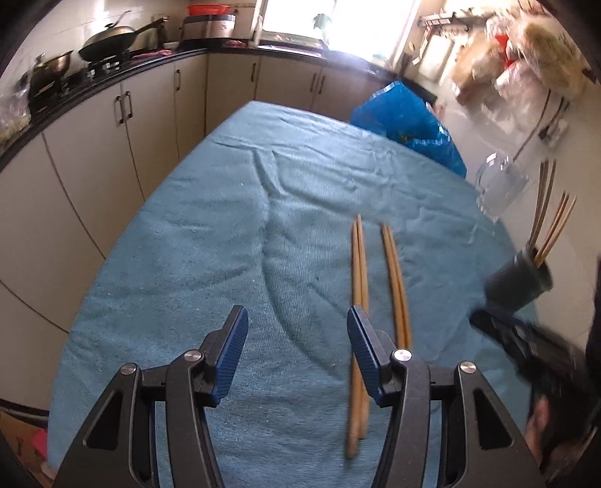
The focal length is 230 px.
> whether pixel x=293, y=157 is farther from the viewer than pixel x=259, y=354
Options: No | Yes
Yes
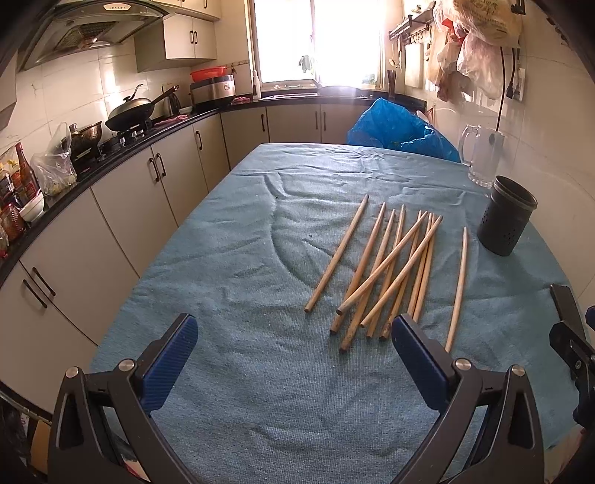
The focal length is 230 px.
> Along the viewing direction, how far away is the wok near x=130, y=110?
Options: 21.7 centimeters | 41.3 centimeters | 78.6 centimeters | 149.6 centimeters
78.6 centimeters
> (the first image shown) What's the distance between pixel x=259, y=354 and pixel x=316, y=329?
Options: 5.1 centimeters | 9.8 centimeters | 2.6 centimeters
5.1 centimeters
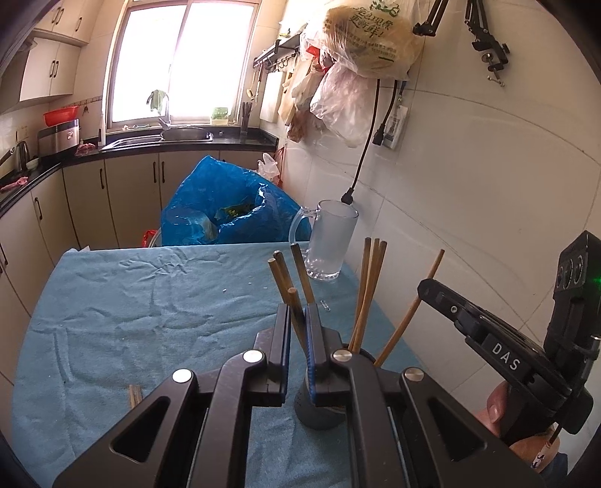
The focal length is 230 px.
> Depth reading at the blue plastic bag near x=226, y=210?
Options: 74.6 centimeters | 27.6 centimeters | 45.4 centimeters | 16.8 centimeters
74.6 centimeters
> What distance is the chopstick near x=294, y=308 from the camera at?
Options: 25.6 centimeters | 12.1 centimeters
12.1 centimeters
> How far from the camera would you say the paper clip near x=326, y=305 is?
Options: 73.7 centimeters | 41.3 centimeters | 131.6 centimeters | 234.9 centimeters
41.3 centimeters
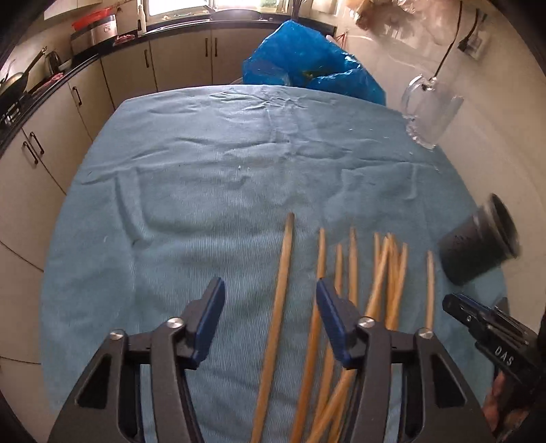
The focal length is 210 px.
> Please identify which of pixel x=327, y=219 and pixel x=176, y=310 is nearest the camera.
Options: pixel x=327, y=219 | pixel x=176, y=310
pixel x=176, y=310
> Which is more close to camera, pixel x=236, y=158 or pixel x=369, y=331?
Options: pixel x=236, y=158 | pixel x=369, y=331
pixel x=369, y=331
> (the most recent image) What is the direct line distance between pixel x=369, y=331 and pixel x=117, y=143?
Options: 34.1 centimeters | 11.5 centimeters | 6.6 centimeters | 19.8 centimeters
34.1 centimeters
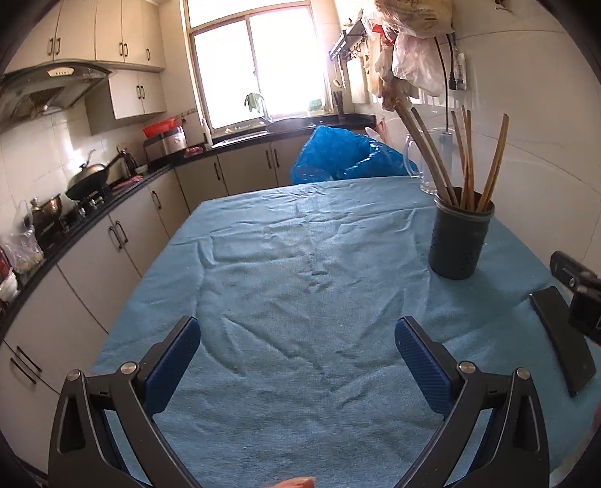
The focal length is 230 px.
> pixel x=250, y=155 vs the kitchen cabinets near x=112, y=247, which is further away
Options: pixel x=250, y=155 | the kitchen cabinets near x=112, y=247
pixel x=250, y=155
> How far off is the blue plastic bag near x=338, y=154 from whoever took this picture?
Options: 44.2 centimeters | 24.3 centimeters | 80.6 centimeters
80.6 centimeters
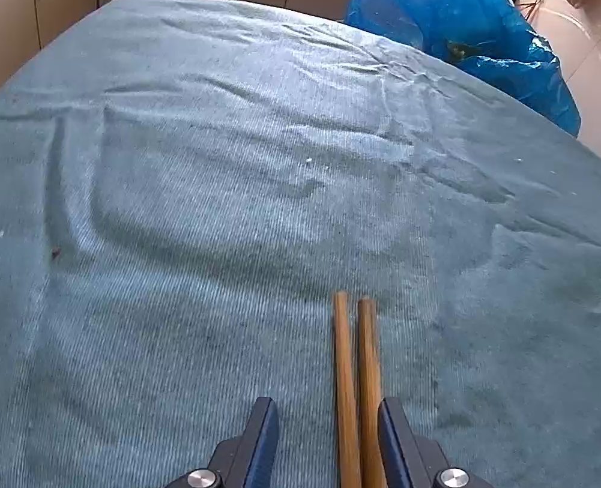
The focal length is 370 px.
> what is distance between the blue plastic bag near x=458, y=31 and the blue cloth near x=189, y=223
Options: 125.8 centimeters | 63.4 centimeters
63.4 centimeters
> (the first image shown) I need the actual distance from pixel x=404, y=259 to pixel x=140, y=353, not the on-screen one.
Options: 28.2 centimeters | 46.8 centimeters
28.2 centimeters
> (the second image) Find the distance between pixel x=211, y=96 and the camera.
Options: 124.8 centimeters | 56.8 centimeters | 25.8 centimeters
124.8 centimeters
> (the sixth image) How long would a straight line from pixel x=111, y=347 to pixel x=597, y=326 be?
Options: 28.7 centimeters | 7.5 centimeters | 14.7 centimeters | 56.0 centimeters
28.7 centimeters
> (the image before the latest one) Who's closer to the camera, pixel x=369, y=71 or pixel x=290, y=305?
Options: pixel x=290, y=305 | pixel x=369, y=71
pixel x=290, y=305
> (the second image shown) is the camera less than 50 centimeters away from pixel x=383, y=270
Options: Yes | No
Yes
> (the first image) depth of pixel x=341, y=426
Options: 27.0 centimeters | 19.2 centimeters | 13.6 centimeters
13.6 centimeters
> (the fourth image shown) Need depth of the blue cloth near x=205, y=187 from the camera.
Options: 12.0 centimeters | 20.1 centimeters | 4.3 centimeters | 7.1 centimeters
20.1 centimeters
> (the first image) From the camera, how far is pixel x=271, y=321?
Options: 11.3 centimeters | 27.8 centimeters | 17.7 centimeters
17.7 centimeters
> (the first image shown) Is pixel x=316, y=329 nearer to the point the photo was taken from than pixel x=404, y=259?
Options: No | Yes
Yes
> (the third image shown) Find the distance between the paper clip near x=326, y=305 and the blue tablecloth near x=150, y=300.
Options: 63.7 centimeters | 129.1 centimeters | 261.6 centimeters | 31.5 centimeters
31.5 centimeters
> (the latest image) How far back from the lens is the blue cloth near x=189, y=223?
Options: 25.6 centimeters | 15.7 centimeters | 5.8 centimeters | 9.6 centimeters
15.7 centimeters
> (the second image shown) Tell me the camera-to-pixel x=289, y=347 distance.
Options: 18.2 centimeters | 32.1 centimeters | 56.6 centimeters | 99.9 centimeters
18.2 centimeters
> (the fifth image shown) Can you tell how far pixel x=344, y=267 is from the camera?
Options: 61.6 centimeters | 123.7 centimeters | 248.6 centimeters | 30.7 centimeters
30.7 centimeters
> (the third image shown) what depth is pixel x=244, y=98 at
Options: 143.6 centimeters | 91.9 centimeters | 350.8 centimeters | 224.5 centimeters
143.6 centimeters
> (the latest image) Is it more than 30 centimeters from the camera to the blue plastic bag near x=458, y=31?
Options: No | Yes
Yes
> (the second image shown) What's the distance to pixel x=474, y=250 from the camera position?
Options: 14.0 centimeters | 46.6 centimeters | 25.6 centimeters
25.6 centimeters
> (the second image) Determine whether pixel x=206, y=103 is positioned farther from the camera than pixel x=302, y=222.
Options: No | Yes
Yes
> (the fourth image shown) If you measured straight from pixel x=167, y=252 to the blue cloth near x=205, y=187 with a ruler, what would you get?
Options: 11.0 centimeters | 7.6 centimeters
7.6 centimeters
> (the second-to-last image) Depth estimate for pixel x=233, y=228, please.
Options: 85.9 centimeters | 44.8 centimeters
44.8 centimeters
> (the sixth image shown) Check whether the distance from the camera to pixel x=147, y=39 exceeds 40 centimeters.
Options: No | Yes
No
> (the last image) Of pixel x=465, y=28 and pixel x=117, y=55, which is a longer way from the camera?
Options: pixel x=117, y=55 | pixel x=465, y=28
pixel x=465, y=28
